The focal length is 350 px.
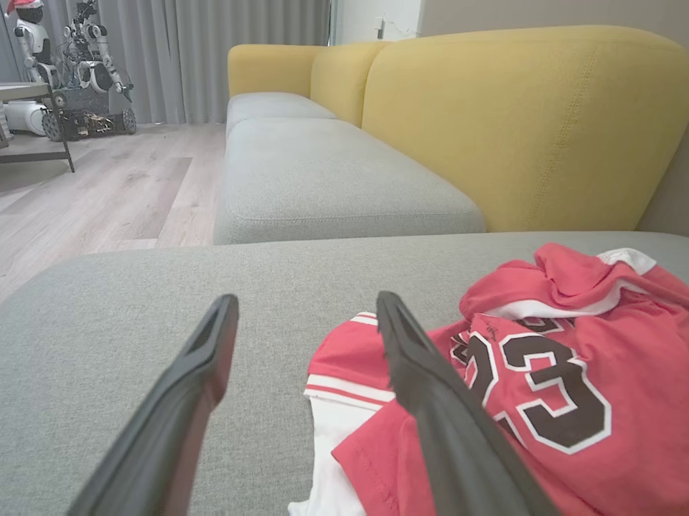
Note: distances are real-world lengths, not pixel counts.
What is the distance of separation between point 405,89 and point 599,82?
0.689 m

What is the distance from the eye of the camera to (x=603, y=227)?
782mm

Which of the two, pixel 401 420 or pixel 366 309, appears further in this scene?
pixel 366 309

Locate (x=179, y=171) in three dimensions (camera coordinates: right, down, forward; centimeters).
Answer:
(-96.6, -51.2, 198.4)

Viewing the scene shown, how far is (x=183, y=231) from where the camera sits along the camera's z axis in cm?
131.2

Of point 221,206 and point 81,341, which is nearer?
point 81,341

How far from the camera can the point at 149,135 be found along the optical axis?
2.844 meters

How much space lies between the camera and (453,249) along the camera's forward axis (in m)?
0.490

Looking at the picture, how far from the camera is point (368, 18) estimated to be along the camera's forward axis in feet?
7.917

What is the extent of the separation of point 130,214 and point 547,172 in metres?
1.470

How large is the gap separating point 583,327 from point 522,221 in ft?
2.001

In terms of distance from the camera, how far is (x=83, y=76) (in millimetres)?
2649

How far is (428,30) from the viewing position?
1.669 m

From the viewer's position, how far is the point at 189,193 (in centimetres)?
167.5

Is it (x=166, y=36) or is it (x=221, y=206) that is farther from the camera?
(x=166, y=36)

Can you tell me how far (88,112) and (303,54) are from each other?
1.808 m

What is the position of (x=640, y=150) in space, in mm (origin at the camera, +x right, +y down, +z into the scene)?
(554, -201, 703)
